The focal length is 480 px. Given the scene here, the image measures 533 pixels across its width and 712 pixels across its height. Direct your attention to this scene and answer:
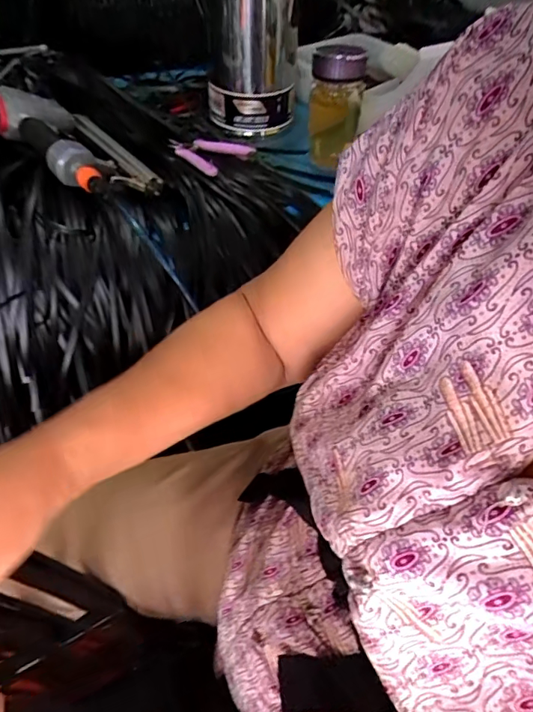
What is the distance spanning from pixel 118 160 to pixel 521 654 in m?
0.71

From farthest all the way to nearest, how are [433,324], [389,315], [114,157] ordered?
[114,157] > [389,315] > [433,324]

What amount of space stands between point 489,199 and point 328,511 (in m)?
0.17

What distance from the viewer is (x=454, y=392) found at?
20.8 centimetres

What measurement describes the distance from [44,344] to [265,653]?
44.2cm

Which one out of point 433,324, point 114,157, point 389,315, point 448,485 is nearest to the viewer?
point 448,485

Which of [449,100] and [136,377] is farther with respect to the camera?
[136,377]

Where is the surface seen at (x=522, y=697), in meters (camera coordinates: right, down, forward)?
(0.108, 0.143, 0.200)

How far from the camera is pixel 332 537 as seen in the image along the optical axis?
238 mm

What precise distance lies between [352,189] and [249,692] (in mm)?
350

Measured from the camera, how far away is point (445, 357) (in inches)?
8.44

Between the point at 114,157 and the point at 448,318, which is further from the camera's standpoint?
the point at 114,157

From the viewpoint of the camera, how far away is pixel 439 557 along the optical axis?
190mm

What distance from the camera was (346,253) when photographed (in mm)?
284

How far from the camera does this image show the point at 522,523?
0.17 metres

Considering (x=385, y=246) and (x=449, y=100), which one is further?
(x=385, y=246)

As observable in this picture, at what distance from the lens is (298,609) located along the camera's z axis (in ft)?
1.03

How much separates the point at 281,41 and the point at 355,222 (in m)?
0.67

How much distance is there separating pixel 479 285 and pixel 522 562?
107 millimetres

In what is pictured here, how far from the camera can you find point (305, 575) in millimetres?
312

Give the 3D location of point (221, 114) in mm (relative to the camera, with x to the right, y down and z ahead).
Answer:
(-77, -417, 821)

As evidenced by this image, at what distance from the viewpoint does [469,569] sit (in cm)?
18.3

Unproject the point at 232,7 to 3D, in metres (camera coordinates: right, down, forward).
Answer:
(-0.051, -0.523, 0.716)
